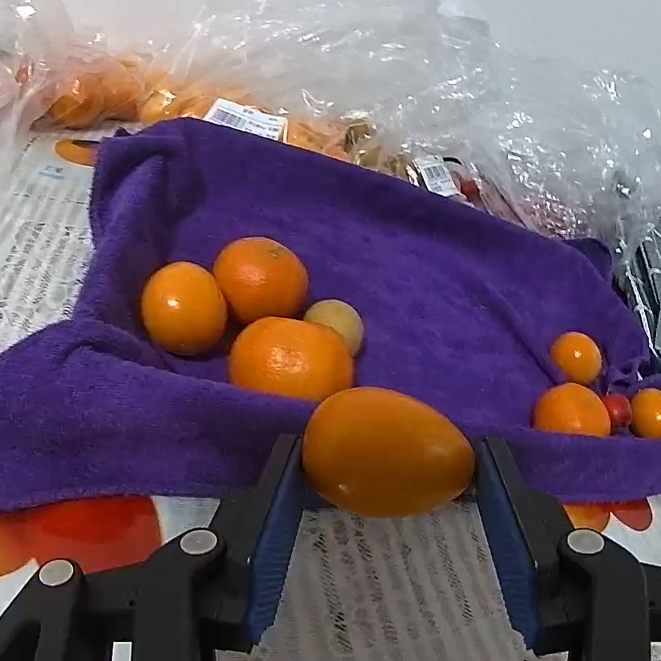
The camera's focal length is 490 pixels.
Copying the photo's arrangement of the big orange @ x=276, y=354 and the oval orange fruit @ x=378, y=452 onto a shelf, which side would the oval orange fruit @ x=378, y=452 occupy, right or left? -> Right
If a zoomed-in crop is centered on the big orange @ x=276, y=354 and I want it on the oval orange fruit @ x=378, y=452 instead, which way do I slide the crop, left or right? -> Right
A puck slides from the purple towel @ x=462, y=297 horizontally toward the right border of the image. Will it go over the image's central vertical line? -> No
